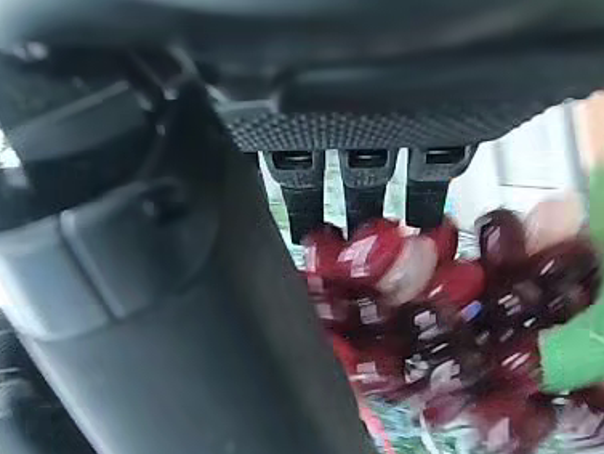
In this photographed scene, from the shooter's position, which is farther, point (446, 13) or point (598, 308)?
point (598, 308)

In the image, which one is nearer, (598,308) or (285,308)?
(285,308)

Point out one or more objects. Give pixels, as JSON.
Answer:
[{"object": "grapes", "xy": [468, 329]}]

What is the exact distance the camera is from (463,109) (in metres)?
0.065

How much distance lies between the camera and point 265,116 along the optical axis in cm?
6.7

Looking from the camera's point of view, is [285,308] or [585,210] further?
[585,210]

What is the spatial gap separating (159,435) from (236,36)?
50 millimetres

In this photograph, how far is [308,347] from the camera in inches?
2.75

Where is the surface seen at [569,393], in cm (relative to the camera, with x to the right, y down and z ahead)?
(8.0, 5.0, 13.7)

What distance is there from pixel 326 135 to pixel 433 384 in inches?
3.90

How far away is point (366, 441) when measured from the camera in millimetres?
83

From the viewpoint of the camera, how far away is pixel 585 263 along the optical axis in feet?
0.470

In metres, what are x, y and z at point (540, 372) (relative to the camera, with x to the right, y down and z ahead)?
(0.070, 0.043, 0.137)

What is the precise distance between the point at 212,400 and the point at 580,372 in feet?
0.399

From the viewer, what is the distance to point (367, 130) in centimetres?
7.3

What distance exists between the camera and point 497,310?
0.479ft

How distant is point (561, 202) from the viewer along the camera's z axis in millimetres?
162
